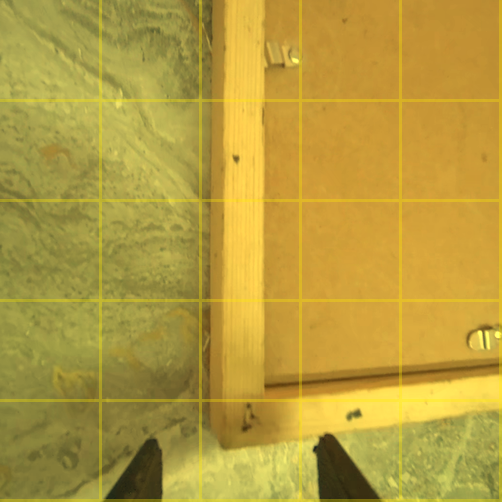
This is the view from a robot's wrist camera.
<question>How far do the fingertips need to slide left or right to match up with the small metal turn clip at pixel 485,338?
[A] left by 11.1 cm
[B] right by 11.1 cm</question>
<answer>B</answer>
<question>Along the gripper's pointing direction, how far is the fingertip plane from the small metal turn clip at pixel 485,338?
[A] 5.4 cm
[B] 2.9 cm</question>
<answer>A</answer>
